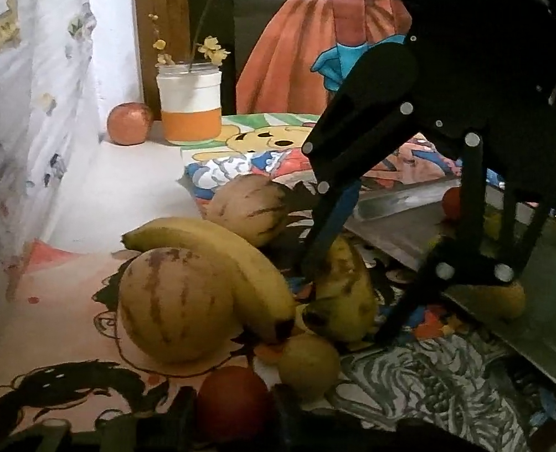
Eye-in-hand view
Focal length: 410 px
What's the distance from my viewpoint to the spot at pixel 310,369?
15.4 centimetres
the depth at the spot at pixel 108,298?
22.2 centimetres
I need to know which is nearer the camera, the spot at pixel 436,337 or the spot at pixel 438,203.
the spot at pixel 436,337
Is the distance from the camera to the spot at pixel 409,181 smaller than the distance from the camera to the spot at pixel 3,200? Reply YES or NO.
NO
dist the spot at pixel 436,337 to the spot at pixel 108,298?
18.7 centimetres
